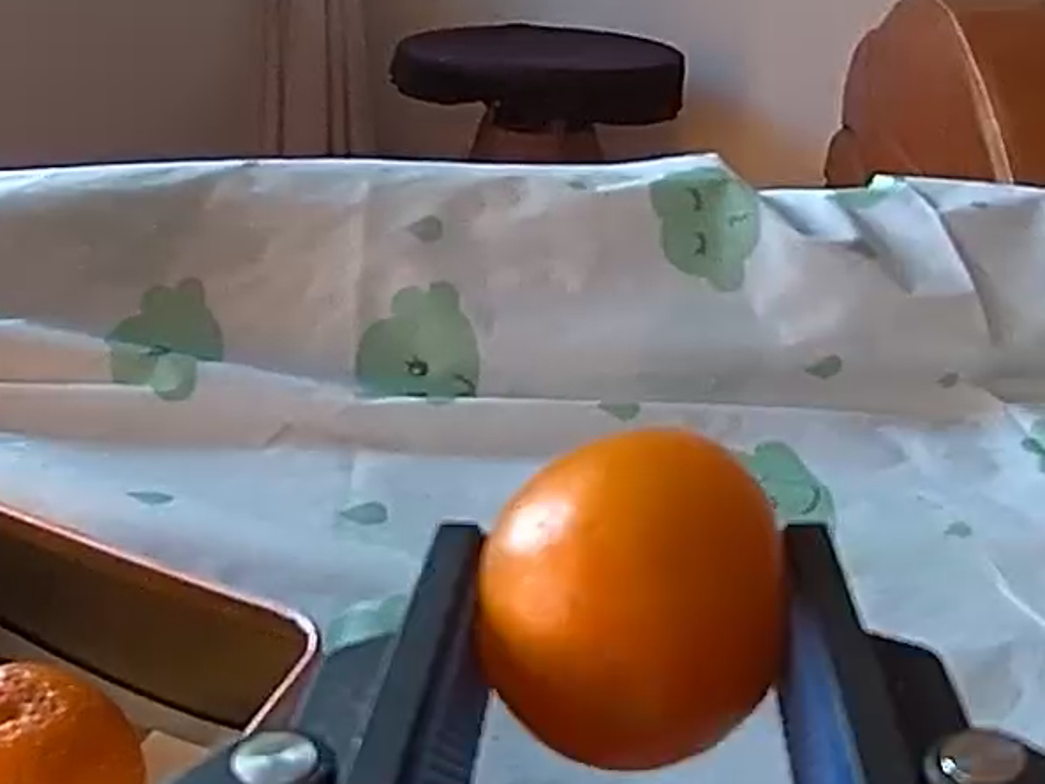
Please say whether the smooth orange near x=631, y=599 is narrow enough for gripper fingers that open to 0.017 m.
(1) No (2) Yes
(1) No
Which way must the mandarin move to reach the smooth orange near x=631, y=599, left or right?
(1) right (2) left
(1) right
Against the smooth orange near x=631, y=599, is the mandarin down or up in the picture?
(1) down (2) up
(1) down
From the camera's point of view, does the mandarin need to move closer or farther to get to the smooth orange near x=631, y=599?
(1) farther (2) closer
(2) closer
